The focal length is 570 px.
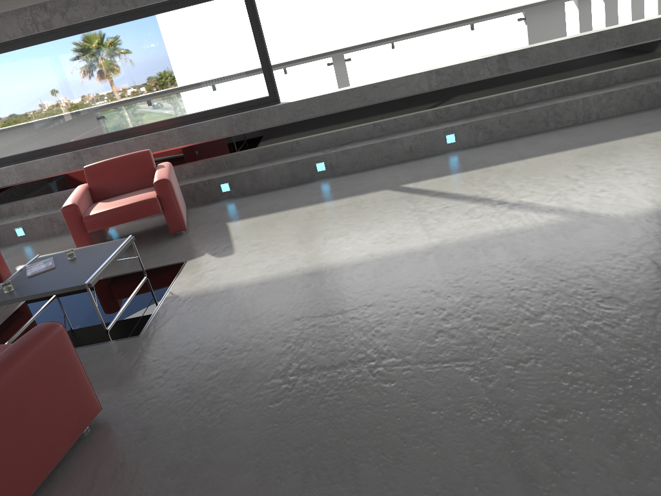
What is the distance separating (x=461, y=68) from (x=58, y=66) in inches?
203

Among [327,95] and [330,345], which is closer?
[330,345]

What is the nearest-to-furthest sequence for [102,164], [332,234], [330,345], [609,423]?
1. [609,423]
2. [330,345]
3. [332,234]
4. [102,164]

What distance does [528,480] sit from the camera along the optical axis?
2309mm

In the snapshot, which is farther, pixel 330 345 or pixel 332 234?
pixel 332 234

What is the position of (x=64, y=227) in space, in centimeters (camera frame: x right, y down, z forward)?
(-354, -27, 764)

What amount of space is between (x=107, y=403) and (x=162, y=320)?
1.02 meters

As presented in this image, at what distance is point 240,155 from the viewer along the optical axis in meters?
7.62

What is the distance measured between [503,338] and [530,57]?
5.02m

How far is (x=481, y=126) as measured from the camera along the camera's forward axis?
7.03 meters

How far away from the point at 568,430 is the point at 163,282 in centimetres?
376

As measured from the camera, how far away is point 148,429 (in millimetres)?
3198

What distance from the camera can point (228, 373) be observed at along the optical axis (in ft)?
11.6

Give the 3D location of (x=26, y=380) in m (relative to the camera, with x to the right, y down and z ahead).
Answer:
(-1.53, 0.66, 2.88)

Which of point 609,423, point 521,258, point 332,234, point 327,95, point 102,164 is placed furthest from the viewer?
point 327,95

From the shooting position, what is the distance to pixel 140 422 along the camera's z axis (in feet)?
10.8

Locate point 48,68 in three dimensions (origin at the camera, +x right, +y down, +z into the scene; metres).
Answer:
(-3.66, -2.32, 7.41)

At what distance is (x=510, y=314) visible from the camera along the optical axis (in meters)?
3.45

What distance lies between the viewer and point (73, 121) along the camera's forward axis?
767 centimetres

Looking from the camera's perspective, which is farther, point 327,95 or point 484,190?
point 327,95

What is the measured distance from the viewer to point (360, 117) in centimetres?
740

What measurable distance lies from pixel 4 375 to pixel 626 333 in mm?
3163

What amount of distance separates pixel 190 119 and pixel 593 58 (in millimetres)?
5174
